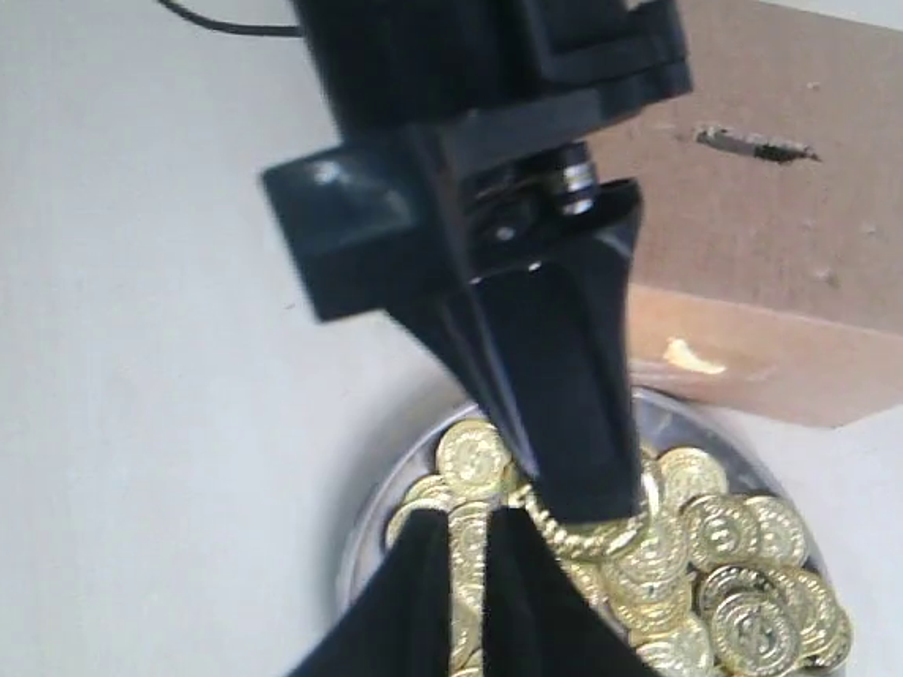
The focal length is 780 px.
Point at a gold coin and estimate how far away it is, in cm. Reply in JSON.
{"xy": [471, 456], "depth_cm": 33.7}
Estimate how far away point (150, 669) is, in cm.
30.8
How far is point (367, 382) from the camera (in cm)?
35.3
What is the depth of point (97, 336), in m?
0.349
